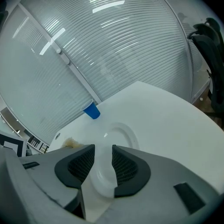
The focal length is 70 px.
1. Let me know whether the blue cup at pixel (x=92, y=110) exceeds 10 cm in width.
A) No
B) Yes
A) No
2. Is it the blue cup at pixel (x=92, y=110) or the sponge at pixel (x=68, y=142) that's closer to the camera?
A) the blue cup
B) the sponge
B) the sponge
